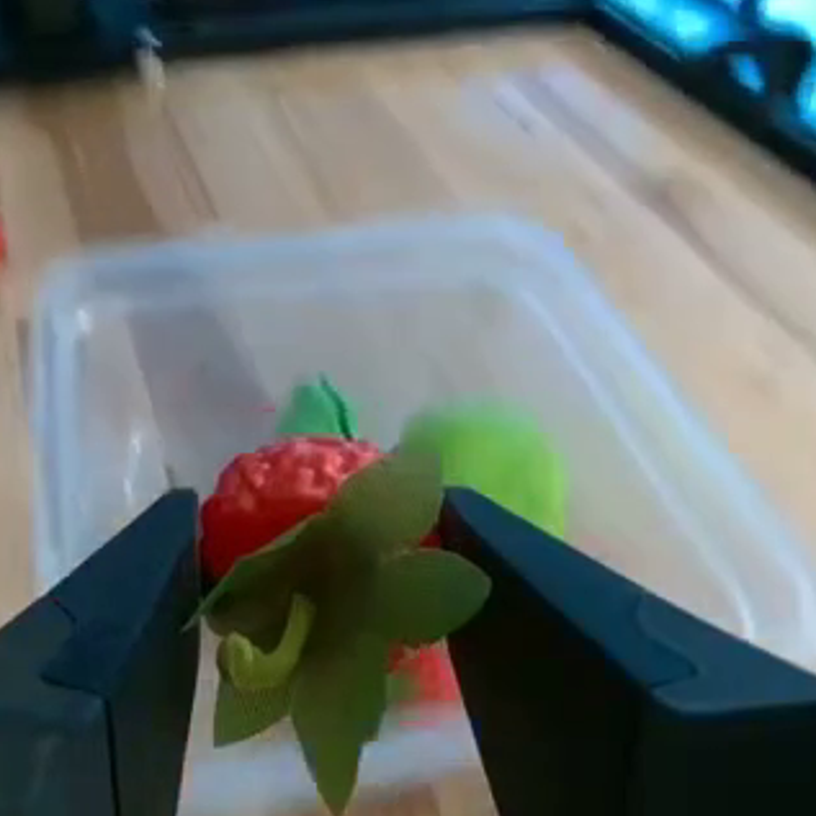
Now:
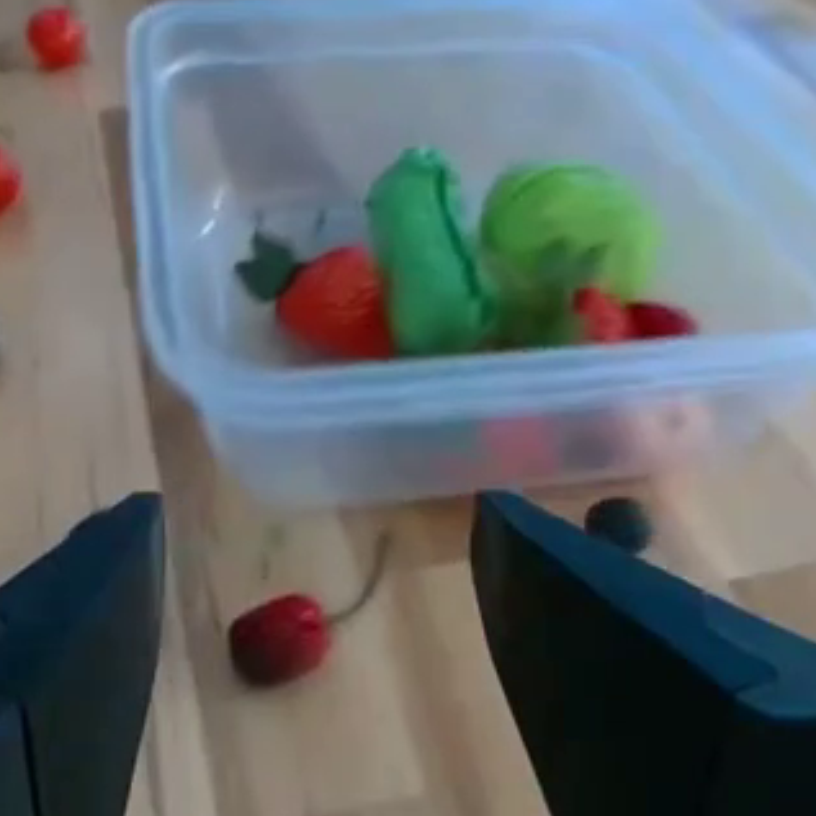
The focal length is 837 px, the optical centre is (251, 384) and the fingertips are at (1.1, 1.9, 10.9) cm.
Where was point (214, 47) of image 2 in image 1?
[134, 291]
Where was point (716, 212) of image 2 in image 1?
[621, 459]
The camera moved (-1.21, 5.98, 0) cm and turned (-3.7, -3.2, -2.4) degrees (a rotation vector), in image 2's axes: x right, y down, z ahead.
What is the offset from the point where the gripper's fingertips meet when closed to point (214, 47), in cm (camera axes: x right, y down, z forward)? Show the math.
Match in image 1: (134, 291)
Lens distortion: small
With the camera's turn undone = (134, 291) rotated by (3.7, 3.2, 2.4) degrees = (186, 233)
Shift in y = 233 - 47 = 186 px
Pixels from centre = 233 - 384 = -151 px
Depth = (focal length * move down - pixels from centre * move ahead) / shift = (837 * 5.98 - (-151) * 0) / 186 = (5005.26 - 0) / 186 = 5005.26 / 186 = 26.9 cm
Right of the camera = (x - centre x) * depth / focal length = (214 - 251) * 26.9 / 837 = -1.2 cm
Down from the camera = (y - centre y) * depth / focal length = (47 - 384) * 26.9 / 837 = -10.8 cm
Offset = (right, down, depth) - fingertips = (-1.2, -10.8, 26.9) - (1.1, 1.9, 10.9) = (-2.3, -12.7, 16.0) cm
Between the fingers? no
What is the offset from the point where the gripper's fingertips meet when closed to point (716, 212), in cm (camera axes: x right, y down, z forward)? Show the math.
Match in image 1: (621, 459)
Lens distortion: small
With the camera's turn undone = (621, 459) rotated by (3.7, 3.2, 2.4) degrees = (674, 423)
Shift in y = 423 - 212 = 211 px
Pixels from centre = 423 - 384 = 39 px
Depth = (focal length * move down - pixels from centre * move ahead) / shift = (837 * 5.98 - 39 * 0) / 211 = (5005.26 - 0) / 211 = 5005.26 / 211 = 23.7 cm
Right of the camera = (x - centre x) * depth / focal length = (716 - 251) * 23.7 / 837 = 13.2 cm
Down from the camera = (y - centre y) * depth / focal length = (212 - 384) * 23.7 / 837 = -4.9 cm
Offset = (right, down, depth) - fingertips = (13.2, -4.9, 23.7) - (1.1, 1.9, 10.9) = (12.1, -6.8, 12.8) cm
Between the fingers? no
